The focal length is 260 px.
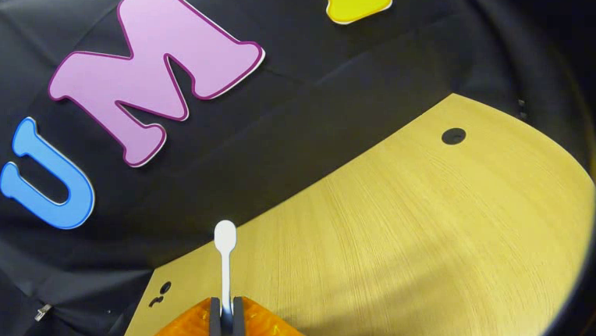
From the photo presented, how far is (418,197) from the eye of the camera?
0.392 meters

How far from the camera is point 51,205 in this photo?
415mm

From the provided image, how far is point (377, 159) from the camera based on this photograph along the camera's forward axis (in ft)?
1.772

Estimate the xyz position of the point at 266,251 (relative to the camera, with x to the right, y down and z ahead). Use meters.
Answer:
(-0.061, 0.199, 0.507)

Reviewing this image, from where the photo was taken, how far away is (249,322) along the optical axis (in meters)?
0.100

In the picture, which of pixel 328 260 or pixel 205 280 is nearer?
pixel 328 260

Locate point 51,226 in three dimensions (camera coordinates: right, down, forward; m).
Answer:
(-0.692, 0.183, 0.444)

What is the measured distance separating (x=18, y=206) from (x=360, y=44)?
0.993 metres

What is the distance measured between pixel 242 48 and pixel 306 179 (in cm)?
34.6

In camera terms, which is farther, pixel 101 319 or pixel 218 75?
pixel 101 319

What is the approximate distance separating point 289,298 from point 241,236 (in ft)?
0.934

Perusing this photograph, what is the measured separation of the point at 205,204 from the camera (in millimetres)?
551

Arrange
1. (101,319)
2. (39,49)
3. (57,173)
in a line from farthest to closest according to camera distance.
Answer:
(101,319) > (57,173) > (39,49)

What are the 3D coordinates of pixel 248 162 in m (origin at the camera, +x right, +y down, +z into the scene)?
(-0.101, -0.012, 0.513)

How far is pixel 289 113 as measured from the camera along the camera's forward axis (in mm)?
472

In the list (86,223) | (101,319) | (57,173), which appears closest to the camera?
(57,173)

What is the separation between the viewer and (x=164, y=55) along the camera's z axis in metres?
0.347

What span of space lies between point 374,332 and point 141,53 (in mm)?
589

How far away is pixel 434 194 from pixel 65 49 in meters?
0.716

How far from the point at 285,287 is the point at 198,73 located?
1.462ft

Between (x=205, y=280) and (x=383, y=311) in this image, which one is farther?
(x=205, y=280)

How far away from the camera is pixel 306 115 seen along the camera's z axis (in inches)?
19.06

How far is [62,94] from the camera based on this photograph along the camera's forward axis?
30.8cm
